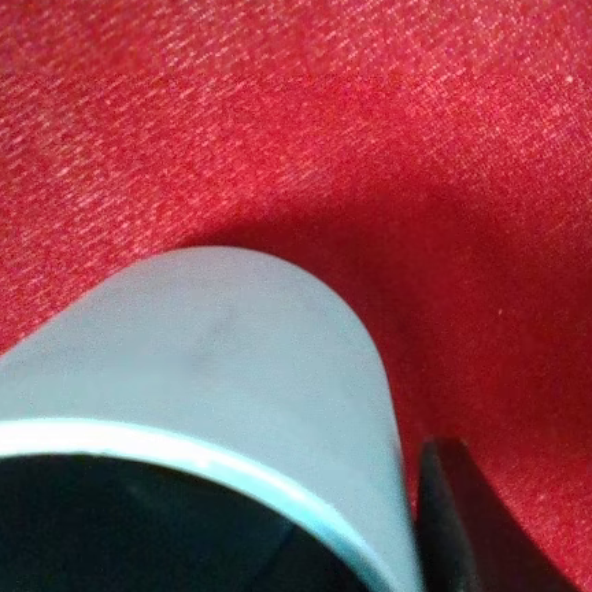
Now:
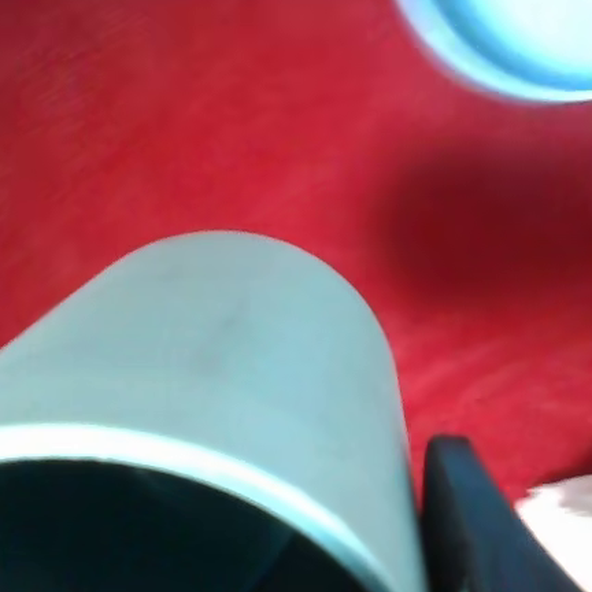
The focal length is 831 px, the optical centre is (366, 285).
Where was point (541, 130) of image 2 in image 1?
out of view
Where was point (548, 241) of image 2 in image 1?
out of view
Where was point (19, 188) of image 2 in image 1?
[129, 176]
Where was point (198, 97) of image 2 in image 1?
[454, 55]
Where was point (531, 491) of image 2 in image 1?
out of view
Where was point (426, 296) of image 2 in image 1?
out of view
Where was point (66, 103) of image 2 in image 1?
[227, 38]
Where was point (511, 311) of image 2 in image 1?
out of view
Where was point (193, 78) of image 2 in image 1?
[453, 20]
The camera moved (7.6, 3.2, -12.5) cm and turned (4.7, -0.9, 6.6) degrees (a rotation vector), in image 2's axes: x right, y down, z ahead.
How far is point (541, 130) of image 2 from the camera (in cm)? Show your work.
Same point in image 1: out of view, so can't triangulate
Estimated depth ≈ 30.0 cm
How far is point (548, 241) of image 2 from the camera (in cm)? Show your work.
Same point in image 1: out of view, so can't triangulate
Estimated depth ≈ 30.4 cm
